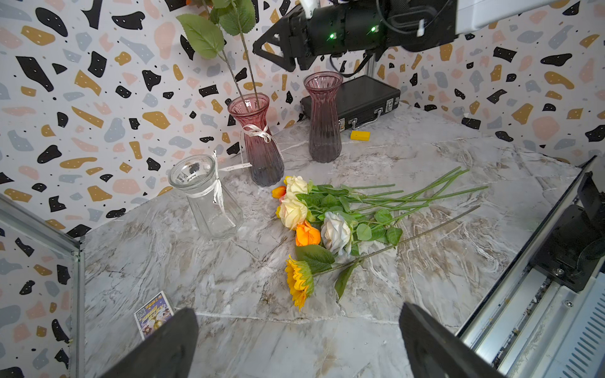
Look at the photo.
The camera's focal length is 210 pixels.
sideways offset the sunflower at (x=301, y=285) vs gripper
Answer: right: 0.004m
What lateral correction lines the TCP up with the orange bloom at (x=307, y=234)?
Answer: right: 0.019m
